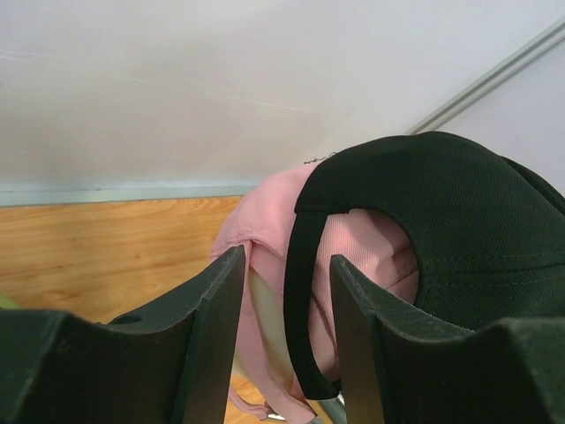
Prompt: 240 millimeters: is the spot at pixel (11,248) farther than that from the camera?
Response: Yep

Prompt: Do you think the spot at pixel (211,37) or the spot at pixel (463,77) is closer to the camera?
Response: The spot at pixel (211,37)

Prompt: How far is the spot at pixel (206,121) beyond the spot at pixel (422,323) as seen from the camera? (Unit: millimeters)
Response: 431 millimeters

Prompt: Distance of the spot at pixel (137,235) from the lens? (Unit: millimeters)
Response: 554 millimeters

